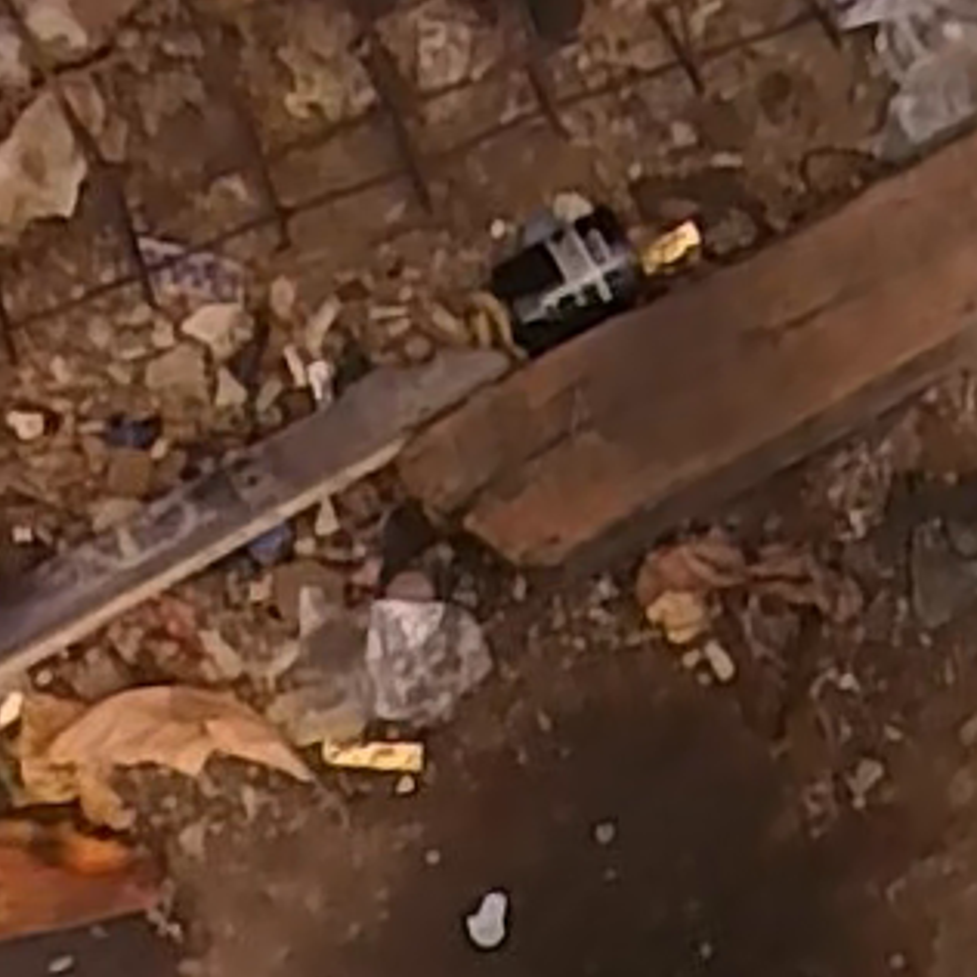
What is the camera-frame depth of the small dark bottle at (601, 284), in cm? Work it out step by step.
Edges: (491, 335), (693, 218)
True span across the view ≈ 14.6 cm
Span in pixels = √((693 − 491)² + (335 − 218)²) = 233 px
Focal length ≈ 1800 px
Depth = focal length × true span / span in pixels = 1800 × 14.6 / 233 = 112.8 cm
